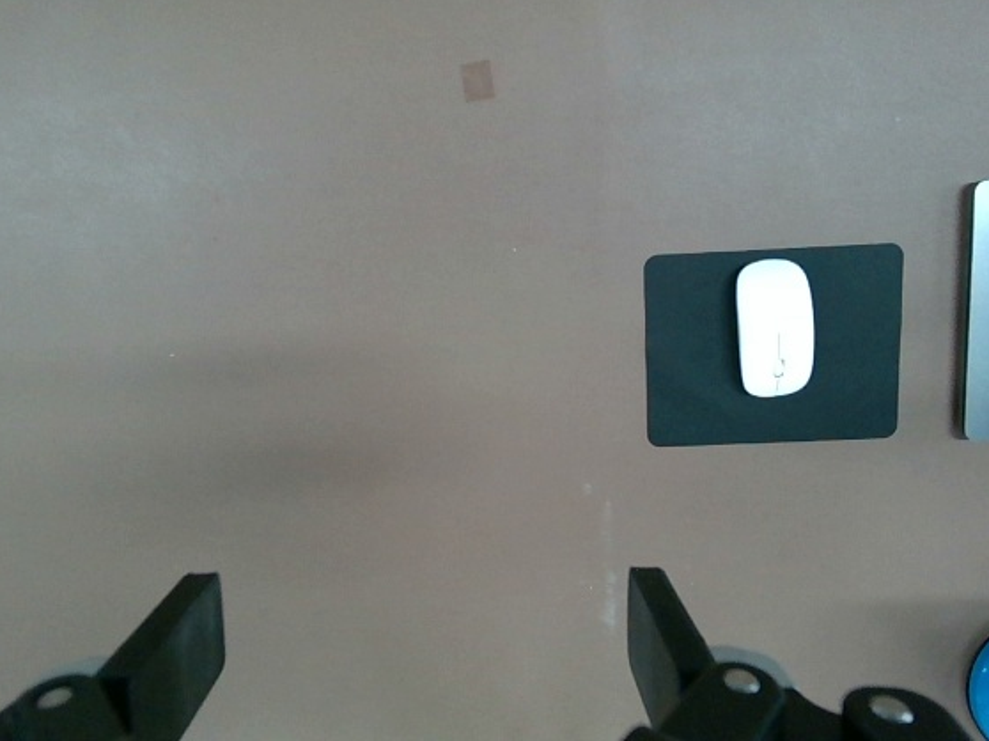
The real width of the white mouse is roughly 5.8 cm.
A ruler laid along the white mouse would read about 11.0 cm.
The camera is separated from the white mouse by 53.6 cm.
